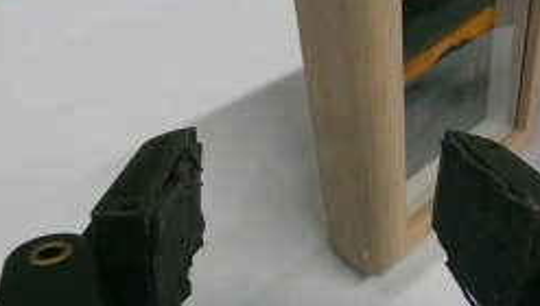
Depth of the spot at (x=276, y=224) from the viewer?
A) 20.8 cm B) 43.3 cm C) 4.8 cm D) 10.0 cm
A)
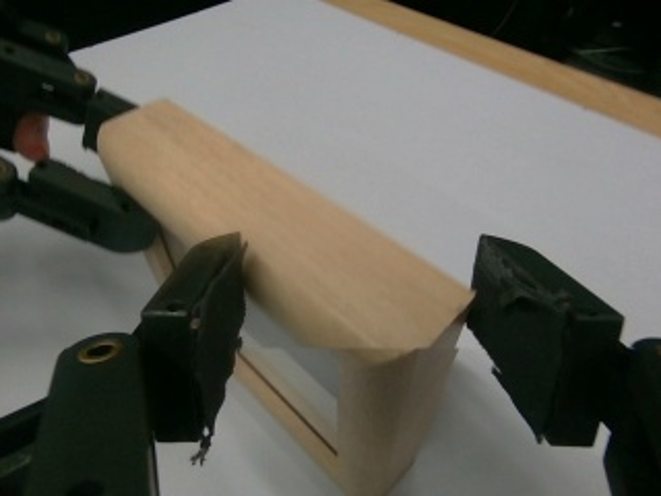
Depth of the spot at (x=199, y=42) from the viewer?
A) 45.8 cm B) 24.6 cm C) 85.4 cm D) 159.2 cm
A)
